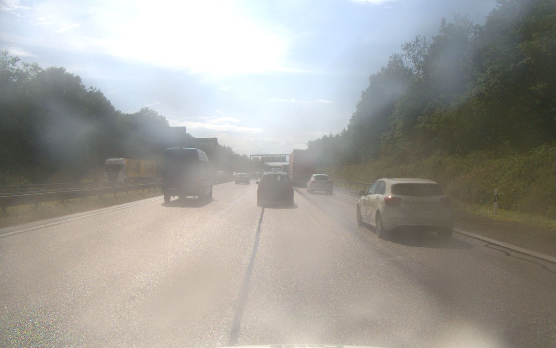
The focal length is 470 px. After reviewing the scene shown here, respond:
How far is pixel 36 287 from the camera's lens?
636 cm

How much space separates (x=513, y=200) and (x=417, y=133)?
30.9 meters

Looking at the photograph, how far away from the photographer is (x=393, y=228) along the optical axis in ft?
34.7

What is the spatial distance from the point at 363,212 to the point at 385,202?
8.76ft

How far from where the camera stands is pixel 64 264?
7761 millimetres

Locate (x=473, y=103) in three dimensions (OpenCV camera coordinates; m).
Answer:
(13.04, -4.41, 32.00)

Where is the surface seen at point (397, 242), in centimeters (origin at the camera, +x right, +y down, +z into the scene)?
(259, 154, 1057)

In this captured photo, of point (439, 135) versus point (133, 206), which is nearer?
point (133, 206)

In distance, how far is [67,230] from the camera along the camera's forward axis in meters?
12.2

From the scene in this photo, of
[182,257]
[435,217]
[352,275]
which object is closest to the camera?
[352,275]

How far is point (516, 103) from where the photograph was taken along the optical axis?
3090 centimetres

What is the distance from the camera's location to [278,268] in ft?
24.9

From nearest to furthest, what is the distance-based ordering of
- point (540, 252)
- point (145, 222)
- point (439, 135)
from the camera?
1. point (540, 252)
2. point (145, 222)
3. point (439, 135)

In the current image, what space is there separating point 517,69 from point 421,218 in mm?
23146

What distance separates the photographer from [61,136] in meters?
65.5

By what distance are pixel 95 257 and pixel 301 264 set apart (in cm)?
372

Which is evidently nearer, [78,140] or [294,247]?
[294,247]

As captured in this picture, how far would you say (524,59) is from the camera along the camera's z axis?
29.2 metres

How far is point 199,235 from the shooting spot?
38.3 feet

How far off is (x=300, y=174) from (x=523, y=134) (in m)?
26.6

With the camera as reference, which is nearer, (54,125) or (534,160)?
(534,160)

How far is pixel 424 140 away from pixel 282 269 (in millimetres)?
43421

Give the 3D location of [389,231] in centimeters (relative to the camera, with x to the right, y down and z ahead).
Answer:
(243, 130, 1066)
